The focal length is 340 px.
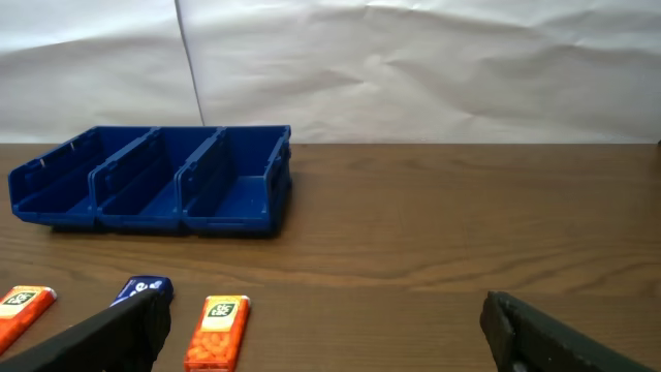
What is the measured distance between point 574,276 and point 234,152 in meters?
0.430

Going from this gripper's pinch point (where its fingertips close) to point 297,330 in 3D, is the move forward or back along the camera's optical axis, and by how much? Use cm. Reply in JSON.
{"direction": "forward", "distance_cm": 18.2}

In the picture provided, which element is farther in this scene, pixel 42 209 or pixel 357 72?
pixel 357 72

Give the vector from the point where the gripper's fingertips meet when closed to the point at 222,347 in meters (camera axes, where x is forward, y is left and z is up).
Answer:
(0.152, 0.080, -0.088)

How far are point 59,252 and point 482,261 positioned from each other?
45.9 cm

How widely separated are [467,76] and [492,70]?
3.7 centimetres

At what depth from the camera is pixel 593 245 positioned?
1.196 ft

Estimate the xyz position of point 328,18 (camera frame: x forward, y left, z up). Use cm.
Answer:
(49.5, 0.0, 25.1)

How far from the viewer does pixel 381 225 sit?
0.402m

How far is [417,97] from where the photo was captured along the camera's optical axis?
0.546 meters

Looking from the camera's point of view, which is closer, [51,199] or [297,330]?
[297,330]

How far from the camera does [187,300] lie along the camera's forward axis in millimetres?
311

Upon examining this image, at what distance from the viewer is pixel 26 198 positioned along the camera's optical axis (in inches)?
15.01

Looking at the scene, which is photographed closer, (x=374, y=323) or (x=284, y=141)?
(x=374, y=323)

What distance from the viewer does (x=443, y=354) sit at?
0.260m

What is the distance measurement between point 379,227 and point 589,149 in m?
0.433

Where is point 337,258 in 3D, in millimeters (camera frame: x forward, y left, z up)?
(355, -9, -73)

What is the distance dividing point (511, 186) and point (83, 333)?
0.509 m

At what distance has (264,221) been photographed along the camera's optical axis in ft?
1.172

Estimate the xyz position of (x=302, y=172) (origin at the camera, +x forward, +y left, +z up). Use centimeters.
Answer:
(52.5, 4.1, 2.7)

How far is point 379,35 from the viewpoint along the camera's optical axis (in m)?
0.502

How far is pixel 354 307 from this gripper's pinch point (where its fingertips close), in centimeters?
21.6

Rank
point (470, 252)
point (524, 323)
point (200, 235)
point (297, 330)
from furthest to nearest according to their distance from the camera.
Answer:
point (200, 235), point (470, 252), point (297, 330), point (524, 323)

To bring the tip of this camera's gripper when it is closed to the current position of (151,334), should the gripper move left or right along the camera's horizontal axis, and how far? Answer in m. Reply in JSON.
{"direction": "left", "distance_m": 0.046}

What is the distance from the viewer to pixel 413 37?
0.501m

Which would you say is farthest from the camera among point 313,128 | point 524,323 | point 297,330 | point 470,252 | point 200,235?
point 313,128

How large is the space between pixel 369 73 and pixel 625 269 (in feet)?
1.318
